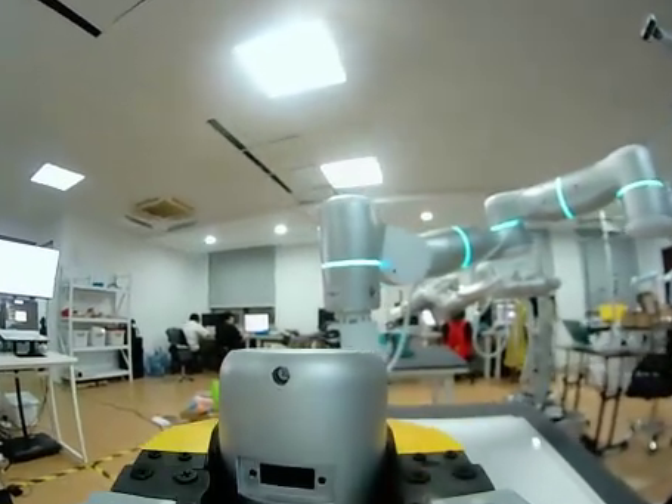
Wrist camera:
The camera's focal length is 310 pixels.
Given pixel (112, 458) and pixel (185, 164), the farther one from the lens is pixel (185, 164).
Seen from the camera, pixel (79, 392) lies at a depth of 9 ft.
The range from the camera to pixel (195, 309) is 18 ft.
In the real scene, pixel (112, 458) and pixel (79, 392) are separated by 7 ft, point to point.
In this image, the depth of pixel (70, 296) is roughly 10 ft.
In terms of distance to the camera, between pixel (185, 98) and pixel (362, 148) the larger belongs to pixel (362, 148).
As the crow flies, pixel (362, 148) to pixel (195, 309) is 14 ft.
